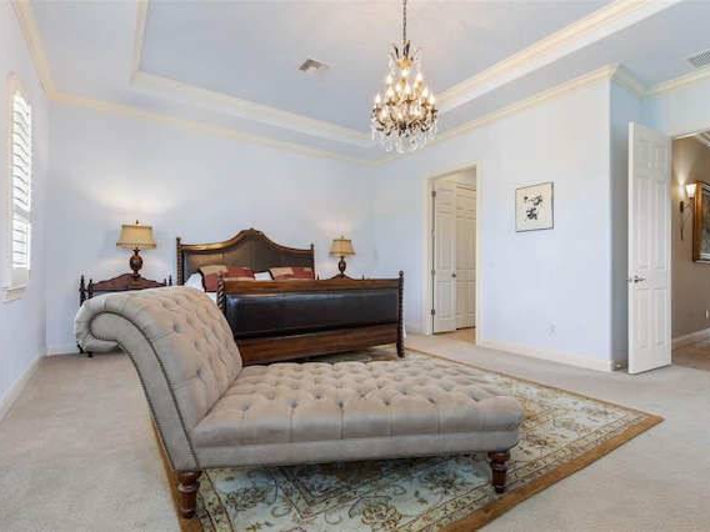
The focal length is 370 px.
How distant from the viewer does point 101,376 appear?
3.35m

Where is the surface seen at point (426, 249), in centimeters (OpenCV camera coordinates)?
(112, -26, 571)

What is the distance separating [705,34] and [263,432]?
14.7 feet

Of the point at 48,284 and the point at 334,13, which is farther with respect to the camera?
the point at 48,284

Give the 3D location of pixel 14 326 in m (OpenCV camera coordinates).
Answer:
(-2.60, 0.46, 2.82)

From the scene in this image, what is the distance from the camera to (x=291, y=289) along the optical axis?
11.6 ft

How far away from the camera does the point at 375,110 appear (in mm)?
3267

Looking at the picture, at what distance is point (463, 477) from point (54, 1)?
4.16m

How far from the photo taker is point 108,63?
3.56 meters

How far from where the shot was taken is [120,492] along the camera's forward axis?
5.34 ft

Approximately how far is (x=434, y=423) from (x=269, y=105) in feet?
15.0

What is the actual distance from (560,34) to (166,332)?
3.97 m

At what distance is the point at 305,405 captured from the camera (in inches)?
61.3

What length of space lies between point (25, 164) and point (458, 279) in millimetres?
5600

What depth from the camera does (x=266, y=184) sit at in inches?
223

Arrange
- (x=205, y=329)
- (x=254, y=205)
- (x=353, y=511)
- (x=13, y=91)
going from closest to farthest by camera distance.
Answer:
(x=353, y=511) → (x=205, y=329) → (x=13, y=91) → (x=254, y=205)

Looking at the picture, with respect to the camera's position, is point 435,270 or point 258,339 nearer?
point 258,339

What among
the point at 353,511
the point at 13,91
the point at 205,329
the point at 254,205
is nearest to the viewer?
the point at 353,511

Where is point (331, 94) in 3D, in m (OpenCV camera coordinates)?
(-0.28, -2.10, 4.50)

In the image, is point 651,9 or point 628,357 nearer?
point 651,9

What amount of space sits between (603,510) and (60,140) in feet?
18.8

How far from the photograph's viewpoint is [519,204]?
4.40 metres

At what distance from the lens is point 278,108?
4938mm
